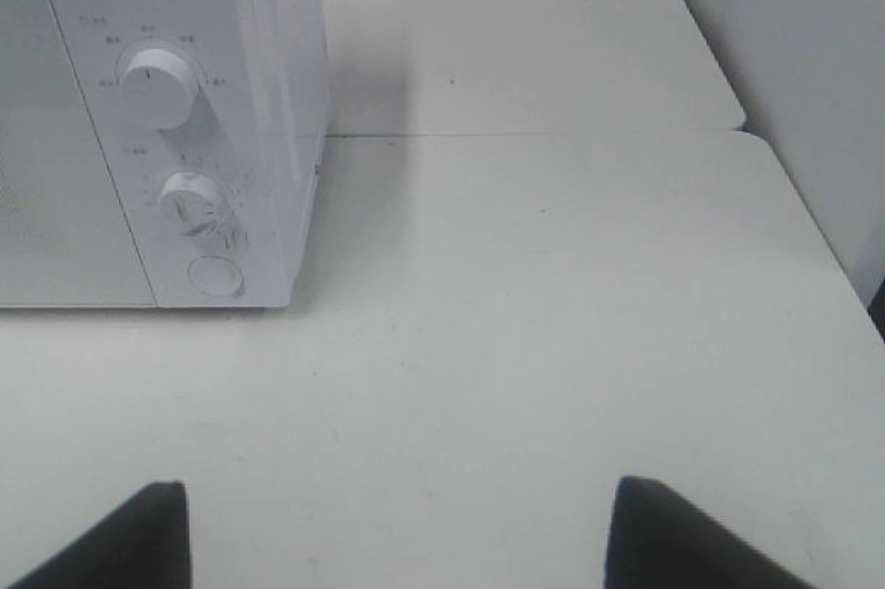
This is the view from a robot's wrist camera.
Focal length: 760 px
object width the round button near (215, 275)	4 cm.
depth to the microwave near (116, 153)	44 cm.
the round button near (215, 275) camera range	51 cm.
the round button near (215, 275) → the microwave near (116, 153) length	10 cm.
